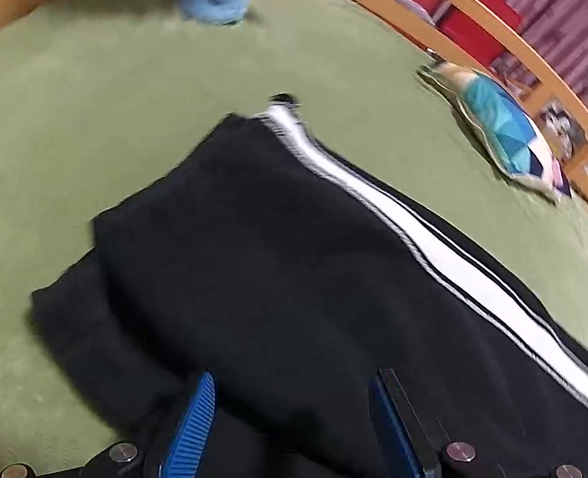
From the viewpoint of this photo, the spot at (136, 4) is 354 mm away.
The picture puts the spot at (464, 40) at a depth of 1823 mm.
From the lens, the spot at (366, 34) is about 786 mm away.
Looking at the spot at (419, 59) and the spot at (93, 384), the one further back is the spot at (419, 59).
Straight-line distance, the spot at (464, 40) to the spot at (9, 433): 2363 mm.
